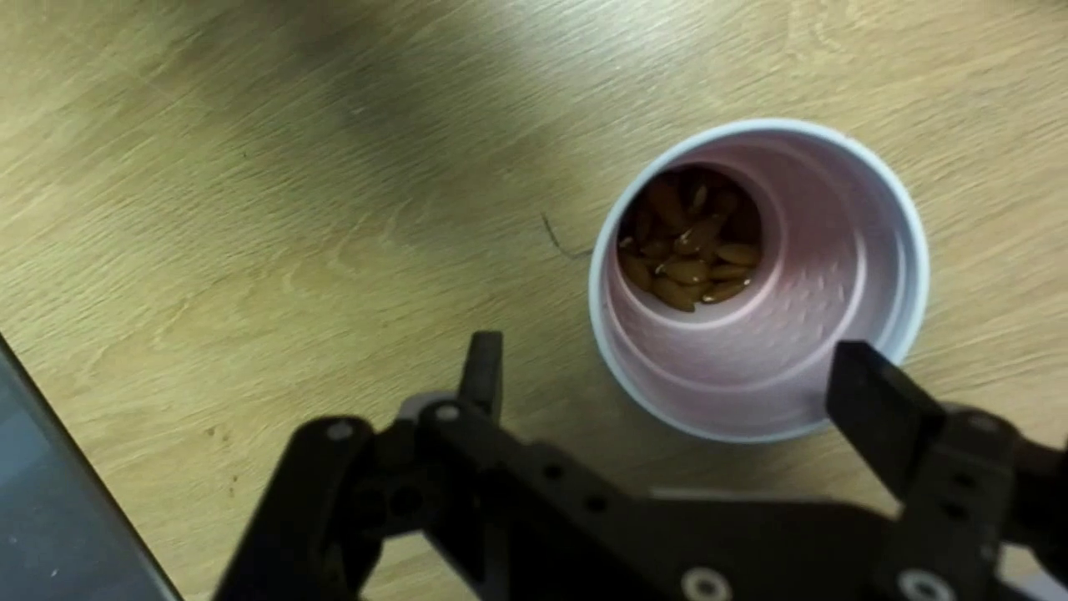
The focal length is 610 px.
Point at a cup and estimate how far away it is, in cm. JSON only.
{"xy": [721, 366], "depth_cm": 24.2}
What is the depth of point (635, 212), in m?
0.284
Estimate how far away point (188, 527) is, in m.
0.353
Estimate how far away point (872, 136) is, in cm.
28.4
